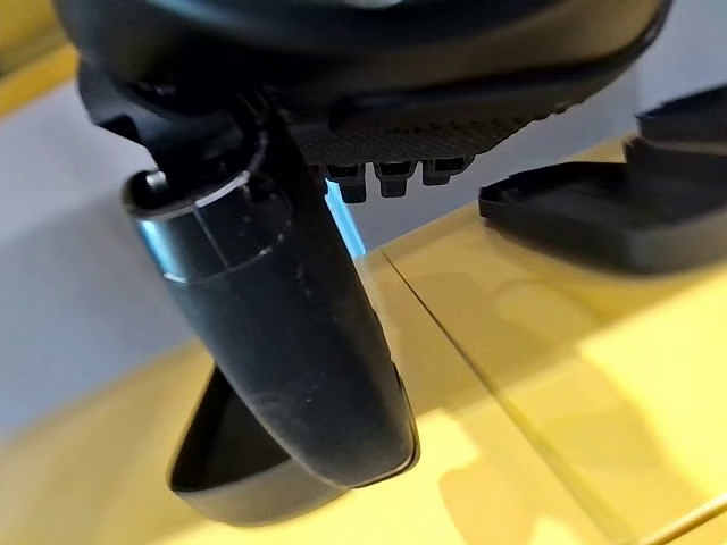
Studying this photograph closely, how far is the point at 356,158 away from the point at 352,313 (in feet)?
0.110

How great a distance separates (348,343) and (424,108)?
46 millimetres

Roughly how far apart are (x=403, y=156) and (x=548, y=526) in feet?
0.544

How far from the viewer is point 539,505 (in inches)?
6.06

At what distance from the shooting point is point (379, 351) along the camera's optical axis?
80mm

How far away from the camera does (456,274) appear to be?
0.362 meters

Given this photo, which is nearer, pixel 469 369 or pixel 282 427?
pixel 282 427

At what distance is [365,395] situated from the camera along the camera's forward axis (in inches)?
3.03

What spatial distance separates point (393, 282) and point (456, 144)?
13.89 inches

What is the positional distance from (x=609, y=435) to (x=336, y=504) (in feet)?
0.472

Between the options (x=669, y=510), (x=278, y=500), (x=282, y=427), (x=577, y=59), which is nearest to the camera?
(x=577, y=59)

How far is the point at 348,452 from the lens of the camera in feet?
0.268

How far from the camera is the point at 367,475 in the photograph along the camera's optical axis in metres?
0.088

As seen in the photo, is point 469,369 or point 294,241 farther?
point 469,369

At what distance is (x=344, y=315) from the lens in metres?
0.071

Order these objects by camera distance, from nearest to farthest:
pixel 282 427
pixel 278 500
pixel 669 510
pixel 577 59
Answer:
1. pixel 577 59
2. pixel 282 427
3. pixel 669 510
4. pixel 278 500

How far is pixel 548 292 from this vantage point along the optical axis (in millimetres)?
268

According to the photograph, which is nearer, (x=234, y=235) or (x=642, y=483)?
(x=234, y=235)

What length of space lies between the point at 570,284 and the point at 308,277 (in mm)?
261

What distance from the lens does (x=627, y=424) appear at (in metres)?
0.166

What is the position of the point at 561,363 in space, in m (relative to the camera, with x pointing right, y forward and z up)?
(0.120, 0.207, -0.048)

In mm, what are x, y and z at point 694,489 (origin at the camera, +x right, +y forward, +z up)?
(133, 134, -83)

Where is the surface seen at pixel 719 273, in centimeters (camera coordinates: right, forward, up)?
(21.6, 20.6, 0.7)
